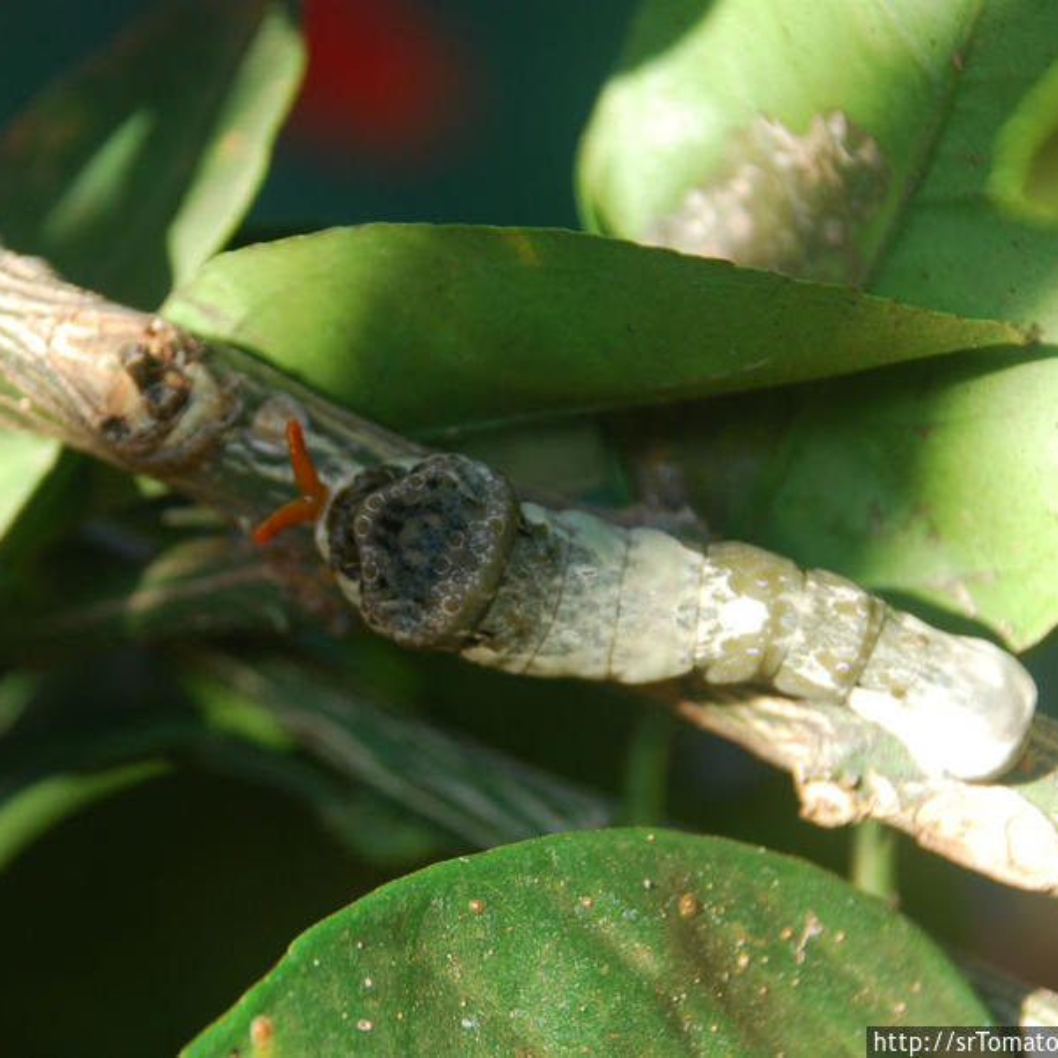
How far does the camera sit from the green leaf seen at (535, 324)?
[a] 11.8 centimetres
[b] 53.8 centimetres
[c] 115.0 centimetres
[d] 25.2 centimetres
a

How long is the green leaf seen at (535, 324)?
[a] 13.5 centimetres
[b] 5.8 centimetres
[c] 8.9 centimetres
b

